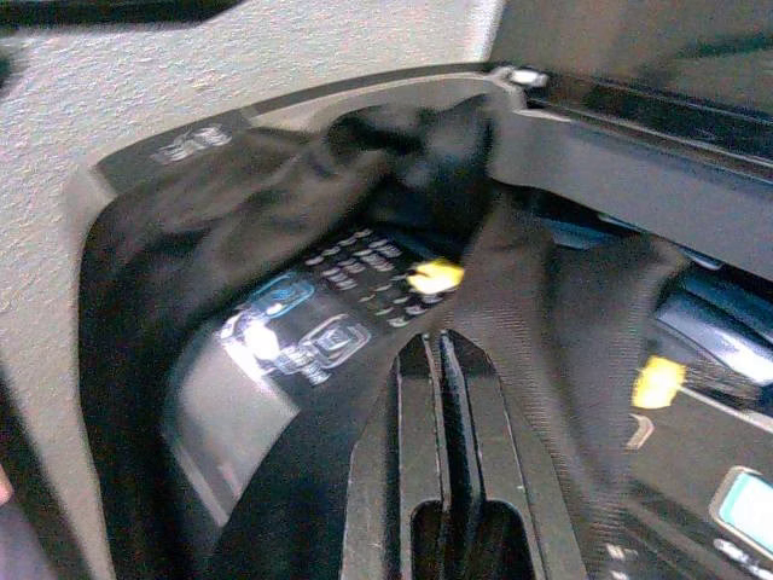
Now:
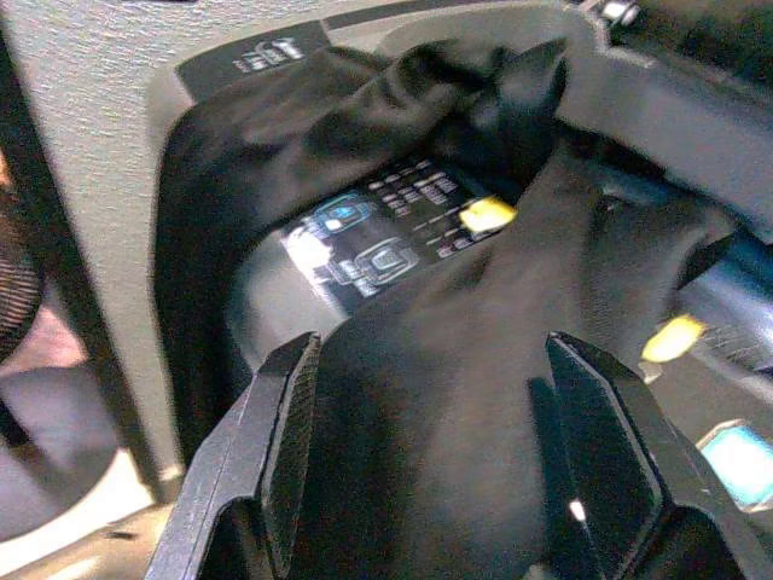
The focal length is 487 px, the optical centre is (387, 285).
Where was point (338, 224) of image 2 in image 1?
[278, 307]
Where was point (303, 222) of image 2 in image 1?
[238, 311]
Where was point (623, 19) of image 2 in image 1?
[536, 85]
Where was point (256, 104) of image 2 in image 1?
[177, 193]
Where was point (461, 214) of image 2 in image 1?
[410, 279]
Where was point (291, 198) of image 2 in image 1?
[220, 286]
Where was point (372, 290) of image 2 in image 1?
[323, 376]
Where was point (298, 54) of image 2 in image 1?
[221, 142]
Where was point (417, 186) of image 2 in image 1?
[359, 256]
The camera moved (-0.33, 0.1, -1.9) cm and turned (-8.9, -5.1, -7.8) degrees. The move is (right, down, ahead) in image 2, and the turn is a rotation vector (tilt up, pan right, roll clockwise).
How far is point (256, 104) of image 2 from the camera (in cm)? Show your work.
In image 1: (177, 193)
Lens distortion: small
Without the rotation = (177, 193) rotated by (8.9, 5.1, 7.8) degrees = (238, 91)
Disparity in x = 238 - 256 = -18 px
Pixels from centre = 238 - 387 = -149 px
Depth = (focal length · move right - pixels from centre · move ahead) / disparity = (487 · (-0.33) - (-149) · (-1.9)) / (-18) = (-160.71 - 283.1) / (-18) = -443.81 / (-18) = 24.7 cm
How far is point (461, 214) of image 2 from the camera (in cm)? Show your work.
In image 1: (410, 279)
Lens distortion: small
Without the rotation = (410, 279) rotated by (8.9, 5.1, 7.8) degrees = (460, 209)
Disparity in y = 209 - 214 = -5 px, too small to triangulate
Depth ≈ 18.9 cm
